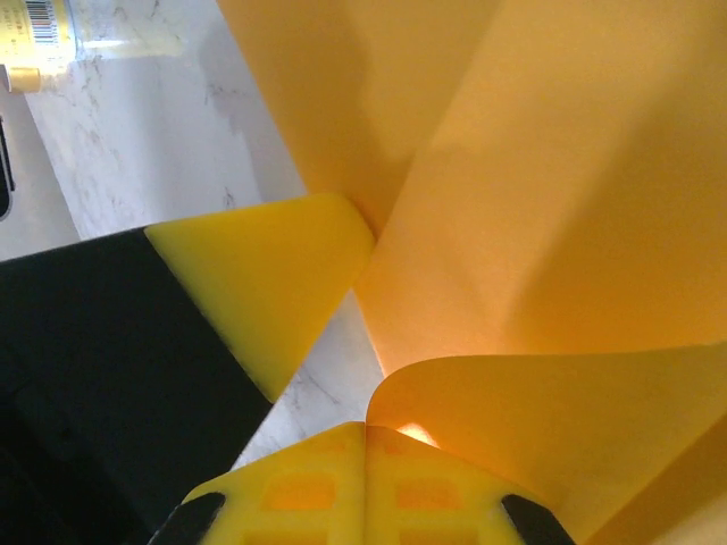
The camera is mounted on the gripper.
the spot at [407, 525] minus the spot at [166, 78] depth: -108 millimeters
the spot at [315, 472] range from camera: 70 millimeters
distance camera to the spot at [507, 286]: 79 millimeters
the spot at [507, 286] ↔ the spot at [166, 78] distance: 151 millimeters
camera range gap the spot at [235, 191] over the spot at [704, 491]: 87 millimeters
